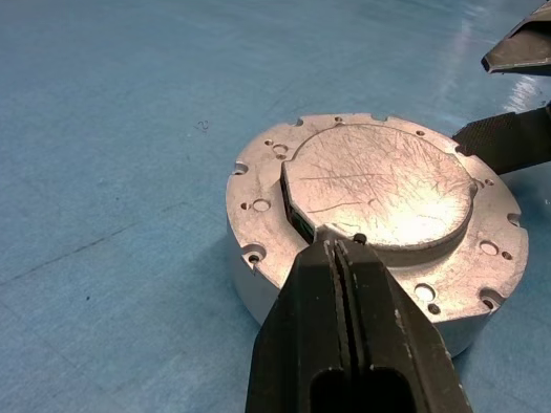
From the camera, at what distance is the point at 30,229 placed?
0.154 m

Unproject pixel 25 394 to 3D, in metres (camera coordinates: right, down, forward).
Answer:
(-0.065, 0.049, 0.111)

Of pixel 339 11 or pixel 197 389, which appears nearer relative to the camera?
pixel 197 389

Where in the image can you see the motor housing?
[378, 248]

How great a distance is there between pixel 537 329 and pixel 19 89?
0.883 feet

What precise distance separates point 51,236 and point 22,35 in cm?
20.1

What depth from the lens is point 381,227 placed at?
0.363 feet

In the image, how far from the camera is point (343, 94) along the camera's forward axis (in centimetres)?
26.5

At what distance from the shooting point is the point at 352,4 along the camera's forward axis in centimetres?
42.3

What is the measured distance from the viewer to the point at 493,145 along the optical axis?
6.70 inches

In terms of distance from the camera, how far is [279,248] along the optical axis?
0.359 ft

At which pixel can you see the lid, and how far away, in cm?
[383, 180], 12.3 cm

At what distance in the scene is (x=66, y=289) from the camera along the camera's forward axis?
0.136m

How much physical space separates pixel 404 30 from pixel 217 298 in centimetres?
34.2

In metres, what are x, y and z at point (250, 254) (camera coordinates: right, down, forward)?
(-0.006, 0.013, 0.109)

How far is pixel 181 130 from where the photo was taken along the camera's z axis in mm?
213

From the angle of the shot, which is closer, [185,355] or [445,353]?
[445,353]

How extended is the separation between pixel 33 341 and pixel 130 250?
0.041 m
